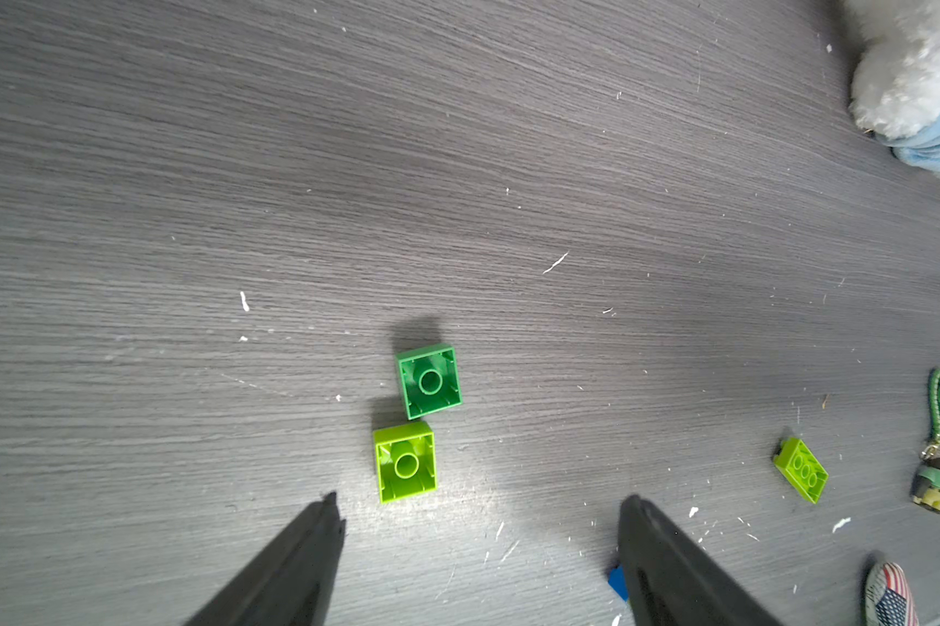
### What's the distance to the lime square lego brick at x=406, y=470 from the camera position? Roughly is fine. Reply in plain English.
The lime square lego brick at x=406, y=470 is at a depth of 0.20m.

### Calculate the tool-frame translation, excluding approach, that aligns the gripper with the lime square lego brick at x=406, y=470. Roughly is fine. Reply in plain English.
To center the lime square lego brick at x=406, y=470 on the tool axis, the gripper moves 0.04m to the left and 0.07m down.

